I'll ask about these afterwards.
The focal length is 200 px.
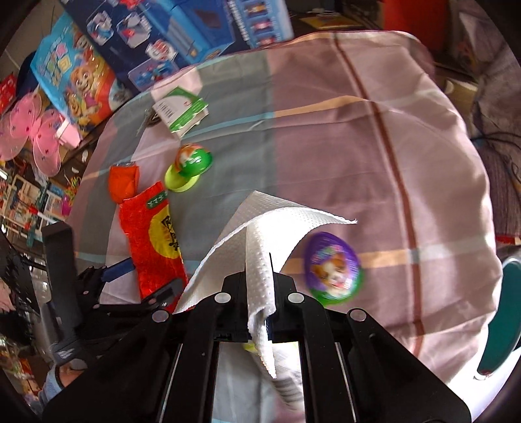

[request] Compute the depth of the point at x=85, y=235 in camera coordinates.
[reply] Looks like 31.7 centimetres.
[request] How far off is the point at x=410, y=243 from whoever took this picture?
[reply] About 15.6 centimetres from the camera.
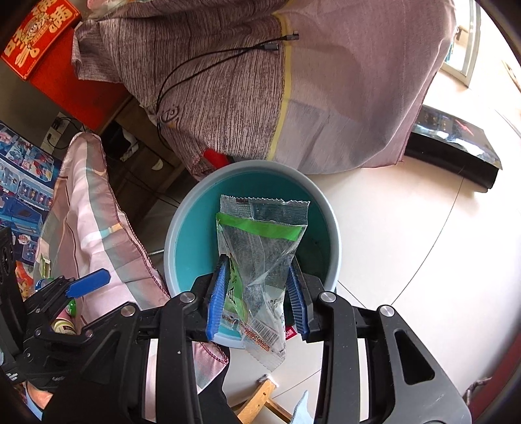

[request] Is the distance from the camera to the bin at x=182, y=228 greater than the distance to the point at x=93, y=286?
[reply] yes
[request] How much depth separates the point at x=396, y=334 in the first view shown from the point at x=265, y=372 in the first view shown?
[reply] Roughly 2.9 centimetres.
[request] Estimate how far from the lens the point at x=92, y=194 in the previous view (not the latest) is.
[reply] About 36.2 centimetres from the camera.
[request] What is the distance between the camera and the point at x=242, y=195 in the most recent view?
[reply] Roughly 31.9 centimetres from the viewpoint.
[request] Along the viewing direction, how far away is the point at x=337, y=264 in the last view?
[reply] It's roughly 18.0 centimetres from the lens.
